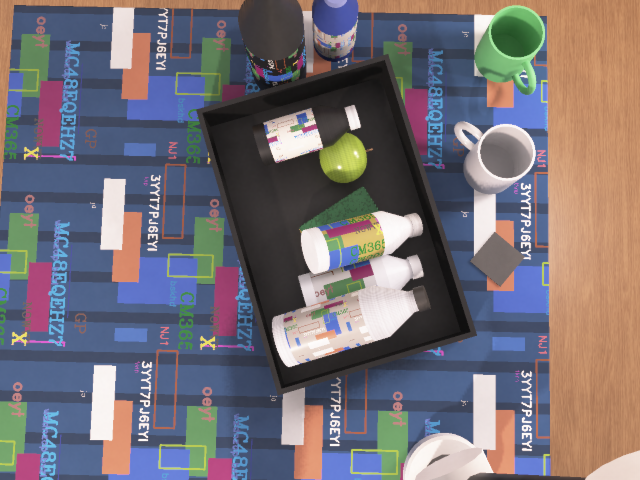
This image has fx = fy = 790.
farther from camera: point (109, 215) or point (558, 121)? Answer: Point (558, 121)
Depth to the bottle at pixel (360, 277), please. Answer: About 100.2 cm
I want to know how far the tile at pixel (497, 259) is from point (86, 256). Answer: About 55.9 cm
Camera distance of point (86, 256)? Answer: About 107.8 cm
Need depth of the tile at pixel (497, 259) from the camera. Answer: About 107.3 cm
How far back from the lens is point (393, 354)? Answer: About 100.2 cm
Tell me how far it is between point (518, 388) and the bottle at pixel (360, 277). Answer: About 26.7 cm
